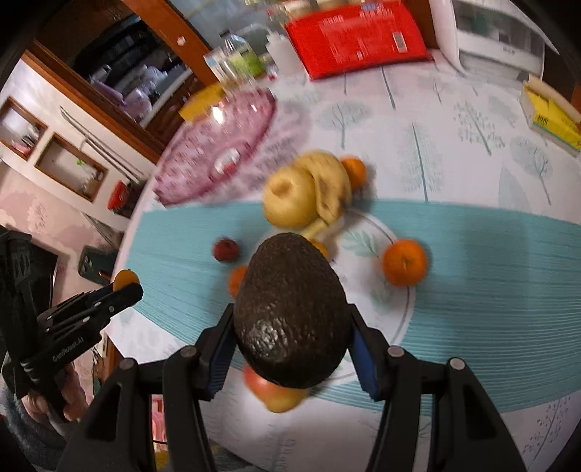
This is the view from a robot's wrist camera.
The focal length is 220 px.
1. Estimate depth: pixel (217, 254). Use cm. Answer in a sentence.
Pixel (217, 254) sits about 27.8 centimetres away.
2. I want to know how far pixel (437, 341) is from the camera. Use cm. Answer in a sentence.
I'd estimate 16.8 centimetres.
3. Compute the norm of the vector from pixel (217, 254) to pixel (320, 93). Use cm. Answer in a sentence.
I get 36.5 centimetres.
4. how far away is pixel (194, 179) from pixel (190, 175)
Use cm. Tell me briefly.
Close to 1.9 centimetres.
